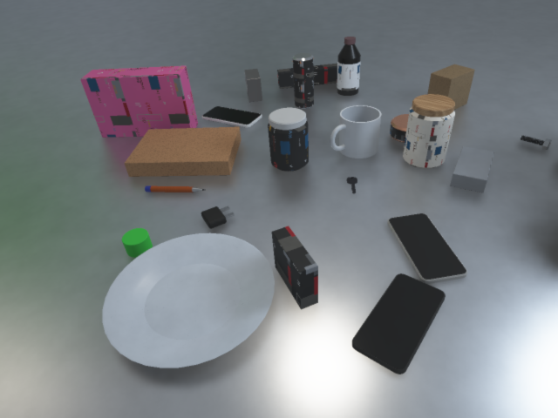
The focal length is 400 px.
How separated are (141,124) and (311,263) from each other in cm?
66.8

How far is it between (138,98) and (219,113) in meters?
0.21

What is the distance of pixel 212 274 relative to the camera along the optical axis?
23.86 inches

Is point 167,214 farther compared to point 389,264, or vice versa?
point 167,214

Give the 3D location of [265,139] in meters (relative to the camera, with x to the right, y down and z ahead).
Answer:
(-0.032, -0.166, 0.947)

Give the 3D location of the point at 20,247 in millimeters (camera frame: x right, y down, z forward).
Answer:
(-452, 68, 692)

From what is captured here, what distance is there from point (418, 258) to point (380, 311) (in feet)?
0.40

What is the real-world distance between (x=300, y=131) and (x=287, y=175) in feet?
0.31

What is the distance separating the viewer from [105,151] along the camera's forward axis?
0.95 m

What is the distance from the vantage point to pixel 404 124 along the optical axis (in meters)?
0.89

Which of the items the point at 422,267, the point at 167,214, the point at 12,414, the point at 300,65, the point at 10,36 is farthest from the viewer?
the point at 10,36

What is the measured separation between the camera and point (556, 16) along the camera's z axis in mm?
1625

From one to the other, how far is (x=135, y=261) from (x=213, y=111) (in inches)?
22.76

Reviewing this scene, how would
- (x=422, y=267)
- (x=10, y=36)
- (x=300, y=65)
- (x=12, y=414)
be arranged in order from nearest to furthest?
(x=12, y=414), (x=422, y=267), (x=300, y=65), (x=10, y=36)

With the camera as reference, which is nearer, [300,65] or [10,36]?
[300,65]

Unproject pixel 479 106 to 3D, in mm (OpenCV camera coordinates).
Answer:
(513, -262, 1011)

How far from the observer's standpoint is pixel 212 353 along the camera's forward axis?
1.582 ft

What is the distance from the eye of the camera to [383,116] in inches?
39.55

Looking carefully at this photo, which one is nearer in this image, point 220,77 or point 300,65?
point 300,65

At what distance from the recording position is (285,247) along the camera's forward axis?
21.24 inches

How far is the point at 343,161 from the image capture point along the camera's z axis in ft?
2.78

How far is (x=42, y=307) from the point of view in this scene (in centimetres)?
58.2

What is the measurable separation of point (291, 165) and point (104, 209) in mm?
378
